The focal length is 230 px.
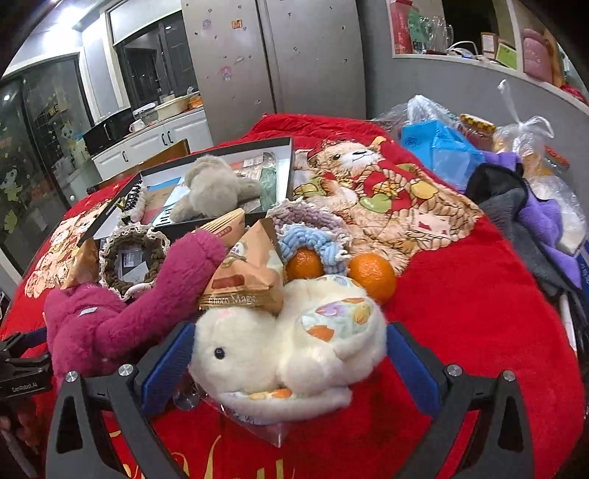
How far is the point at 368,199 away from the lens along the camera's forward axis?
23.9 centimetres

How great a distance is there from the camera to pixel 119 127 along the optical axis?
1.30 m

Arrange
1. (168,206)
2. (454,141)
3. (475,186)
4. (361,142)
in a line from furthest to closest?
(361,142)
(168,206)
(454,141)
(475,186)

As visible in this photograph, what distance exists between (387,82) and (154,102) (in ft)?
6.42

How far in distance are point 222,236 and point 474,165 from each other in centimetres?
31.9

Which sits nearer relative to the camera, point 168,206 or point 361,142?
point 168,206

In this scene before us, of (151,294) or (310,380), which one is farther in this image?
(151,294)

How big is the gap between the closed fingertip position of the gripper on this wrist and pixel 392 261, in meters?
0.10

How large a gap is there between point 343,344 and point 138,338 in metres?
0.11

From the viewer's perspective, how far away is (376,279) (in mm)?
134

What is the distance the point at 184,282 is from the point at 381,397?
0.13m

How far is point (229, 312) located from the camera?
0.10m

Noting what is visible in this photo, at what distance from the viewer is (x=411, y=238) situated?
0.19 metres

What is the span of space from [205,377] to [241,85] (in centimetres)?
127.6

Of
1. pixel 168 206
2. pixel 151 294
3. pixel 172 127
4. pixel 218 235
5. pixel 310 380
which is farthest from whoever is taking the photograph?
pixel 172 127

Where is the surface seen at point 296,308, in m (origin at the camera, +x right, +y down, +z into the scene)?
(0.003, 0.026, 0.106)

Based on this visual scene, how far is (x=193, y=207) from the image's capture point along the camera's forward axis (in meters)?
0.22

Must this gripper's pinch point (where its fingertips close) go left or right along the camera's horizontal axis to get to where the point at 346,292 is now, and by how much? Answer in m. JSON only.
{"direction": "right", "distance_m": 0.027}

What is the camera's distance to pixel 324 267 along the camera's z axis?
0.14 m

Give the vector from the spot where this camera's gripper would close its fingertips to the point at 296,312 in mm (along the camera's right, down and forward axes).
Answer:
(2, -9, -25)

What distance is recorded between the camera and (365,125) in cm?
40.9

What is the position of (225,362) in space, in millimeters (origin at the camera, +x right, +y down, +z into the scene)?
(-28, 47, 88)

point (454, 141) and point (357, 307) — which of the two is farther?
point (454, 141)

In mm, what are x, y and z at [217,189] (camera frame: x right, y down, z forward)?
(-71, -63, 208)

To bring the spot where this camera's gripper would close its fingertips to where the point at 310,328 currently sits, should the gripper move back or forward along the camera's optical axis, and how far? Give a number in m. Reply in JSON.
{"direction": "back", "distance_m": 0.038}

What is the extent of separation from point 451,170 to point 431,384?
0.904 ft

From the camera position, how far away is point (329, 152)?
31.3 cm
